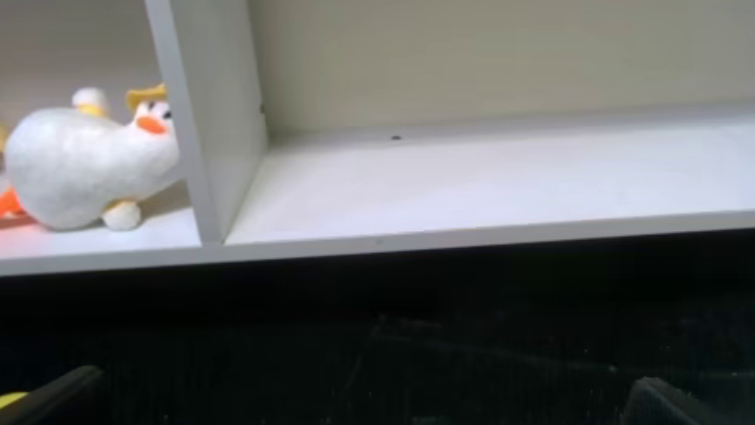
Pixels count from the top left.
[request] What advance is still needed to bring the fingertips level with the white plush duck?
[reply] 21.5 centimetres.
[request] In the photo, does the white plush duck appear to the left of the hand? True or false?
[reply] True.
